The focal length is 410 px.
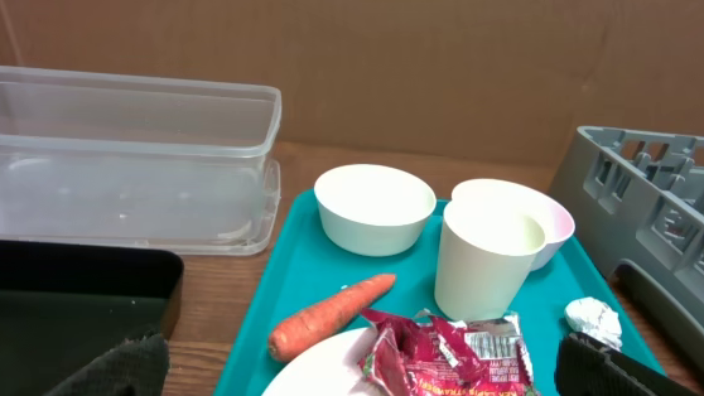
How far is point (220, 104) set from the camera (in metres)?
0.478

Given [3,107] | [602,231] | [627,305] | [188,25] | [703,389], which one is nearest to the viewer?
[703,389]

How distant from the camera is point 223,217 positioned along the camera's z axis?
1.188 ft

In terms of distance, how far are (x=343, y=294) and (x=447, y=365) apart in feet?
0.296

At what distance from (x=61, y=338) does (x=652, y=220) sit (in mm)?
480

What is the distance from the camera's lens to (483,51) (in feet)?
1.805

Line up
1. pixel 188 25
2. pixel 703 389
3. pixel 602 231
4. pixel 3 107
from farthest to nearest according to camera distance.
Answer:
1. pixel 188 25
2. pixel 3 107
3. pixel 602 231
4. pixel 703 389

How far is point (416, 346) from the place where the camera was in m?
0.263

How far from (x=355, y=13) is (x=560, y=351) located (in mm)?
518

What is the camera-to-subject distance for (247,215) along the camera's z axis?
0.365m

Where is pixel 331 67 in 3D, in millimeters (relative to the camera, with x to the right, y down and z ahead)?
(-28, -179, 566)

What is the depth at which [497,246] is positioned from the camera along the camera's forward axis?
0.333 m

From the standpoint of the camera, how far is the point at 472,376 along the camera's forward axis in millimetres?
248

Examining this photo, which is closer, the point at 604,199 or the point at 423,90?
the point at 604,199

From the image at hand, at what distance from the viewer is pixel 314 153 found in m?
0.585

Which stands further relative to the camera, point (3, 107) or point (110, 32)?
point (110, 32)

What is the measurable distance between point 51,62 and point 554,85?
27.60 inches

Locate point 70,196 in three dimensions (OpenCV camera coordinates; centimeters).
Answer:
(-22.8, -0.2, 33.5)

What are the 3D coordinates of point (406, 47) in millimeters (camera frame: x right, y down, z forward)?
(74, -203, 550)

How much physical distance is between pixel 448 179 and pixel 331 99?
201 mm

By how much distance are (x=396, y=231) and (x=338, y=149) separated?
0.276 m

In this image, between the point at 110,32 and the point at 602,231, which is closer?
the point at 602,231

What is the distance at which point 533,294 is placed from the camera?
0.362 meters
